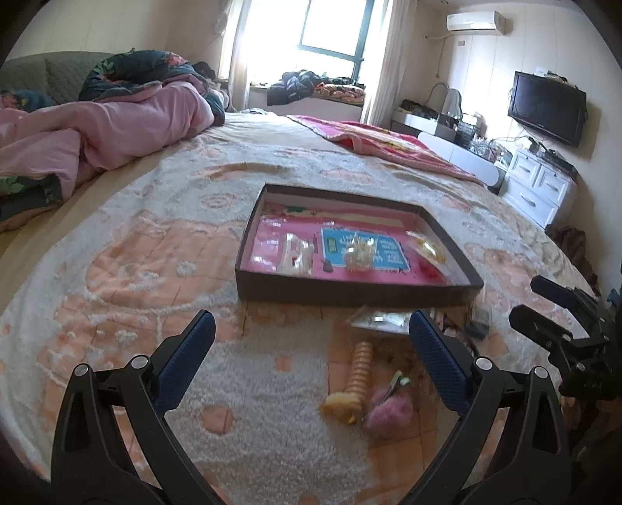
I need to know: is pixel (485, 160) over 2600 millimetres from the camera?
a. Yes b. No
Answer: b
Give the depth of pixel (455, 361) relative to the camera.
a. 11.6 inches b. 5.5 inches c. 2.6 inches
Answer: c
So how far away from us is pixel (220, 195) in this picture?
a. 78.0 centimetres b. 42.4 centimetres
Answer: b
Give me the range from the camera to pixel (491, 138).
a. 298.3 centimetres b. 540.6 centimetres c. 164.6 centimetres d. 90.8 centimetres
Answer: c
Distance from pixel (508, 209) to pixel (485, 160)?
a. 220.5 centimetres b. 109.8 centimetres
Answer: b
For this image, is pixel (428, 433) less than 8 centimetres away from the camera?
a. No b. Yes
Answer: a
